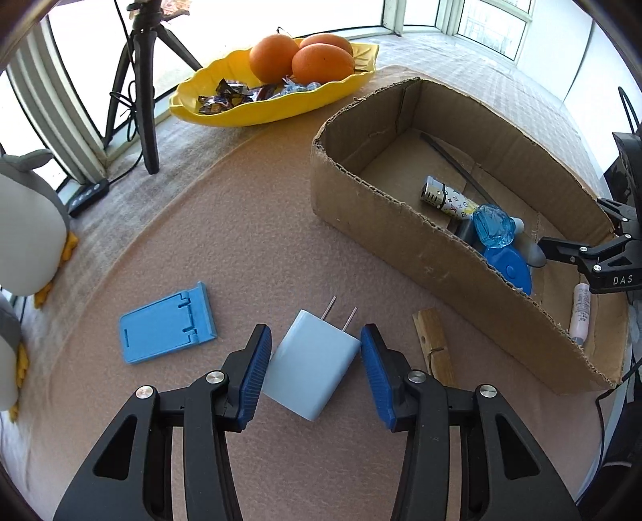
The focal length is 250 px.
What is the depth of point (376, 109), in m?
0.150
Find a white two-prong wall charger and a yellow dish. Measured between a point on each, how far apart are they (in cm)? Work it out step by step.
White two-prong wall charger: at (315, 353), depth: about 10.9 cm
Yellow dish: at (230, 67), depth: about 24.2 cm
Gap across the image: about 33.4 cm
Depth gap = 24.2 - 10.9 = 13.3 cm
Total distance = sqrt(gap across the image^2 + depth gap^2) = sqrt(33.4^2 + 13.3^2) = 36.0 cm
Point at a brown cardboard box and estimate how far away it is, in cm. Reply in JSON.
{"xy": [373, 163], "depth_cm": 18.4}
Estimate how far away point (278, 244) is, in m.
0.159
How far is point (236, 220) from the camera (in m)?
0.168
